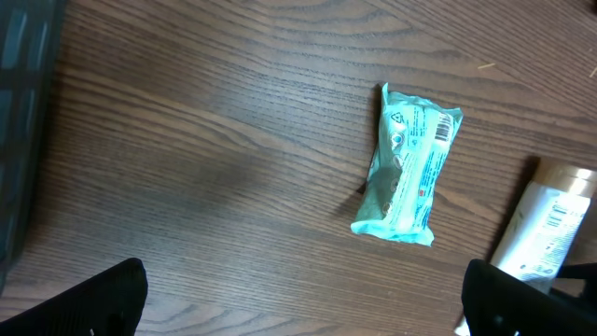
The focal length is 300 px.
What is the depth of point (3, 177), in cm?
17.2
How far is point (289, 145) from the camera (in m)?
0.249
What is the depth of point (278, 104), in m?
0.240
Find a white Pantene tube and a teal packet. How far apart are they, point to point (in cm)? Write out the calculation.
White Pantene tube: at (534, 246), depth: about 30.2 cm
Teal packet: at (420, 125), depth: about 24.0 cm
Difference across the image: about 18.0 cm
Depth difference = 30.2 - 24.0 = 6.2 cm
Straight-line distance = sqrt(difference across the image^2 + depth difference^2) = sqrt(18.0^2 + 6.2^2) = 19.0 cm
